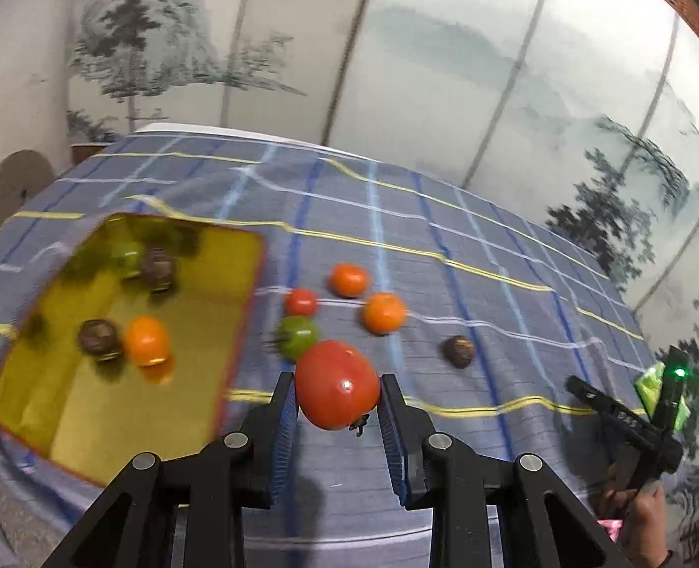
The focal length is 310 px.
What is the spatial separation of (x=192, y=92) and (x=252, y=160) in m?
0.868

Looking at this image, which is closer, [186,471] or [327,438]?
[186,471]

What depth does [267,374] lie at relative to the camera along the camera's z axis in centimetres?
22.8

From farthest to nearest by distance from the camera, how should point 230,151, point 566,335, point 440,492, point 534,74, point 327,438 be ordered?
point 534,74
point 230,151
point 566,335
point 327,438
point 440,492

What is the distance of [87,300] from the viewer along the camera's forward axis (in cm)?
21.6

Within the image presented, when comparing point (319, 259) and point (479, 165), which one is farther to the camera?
point (479, 165)

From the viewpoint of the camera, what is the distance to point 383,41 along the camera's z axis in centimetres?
69.3

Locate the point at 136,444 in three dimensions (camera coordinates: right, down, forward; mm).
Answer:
(-147, 110, 155)

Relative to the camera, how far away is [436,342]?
0.304m

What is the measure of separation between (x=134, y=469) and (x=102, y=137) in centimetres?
173.8

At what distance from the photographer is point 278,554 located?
5.27 inches

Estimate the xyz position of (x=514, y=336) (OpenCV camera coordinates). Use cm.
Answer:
(20.9, 6.3, 34.6)

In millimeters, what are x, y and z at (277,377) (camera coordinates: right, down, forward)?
(-56, 73, 228)

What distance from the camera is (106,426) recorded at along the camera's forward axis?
15.4cm

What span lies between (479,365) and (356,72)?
2.839ft

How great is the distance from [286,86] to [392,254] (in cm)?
83.9

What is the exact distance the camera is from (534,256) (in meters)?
0.547

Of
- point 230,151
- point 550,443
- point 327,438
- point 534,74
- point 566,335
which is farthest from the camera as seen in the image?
point 534,74

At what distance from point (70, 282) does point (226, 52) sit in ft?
3.706

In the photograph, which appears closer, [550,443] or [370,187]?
[550,443]

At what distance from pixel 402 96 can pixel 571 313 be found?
760 millimetres

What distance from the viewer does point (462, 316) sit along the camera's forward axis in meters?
0.342

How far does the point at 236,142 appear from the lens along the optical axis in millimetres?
551
